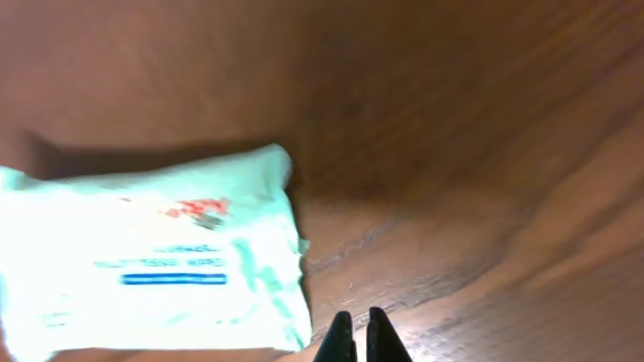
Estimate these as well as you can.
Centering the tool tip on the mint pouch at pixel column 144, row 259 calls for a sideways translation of 8.0 cm to the left.
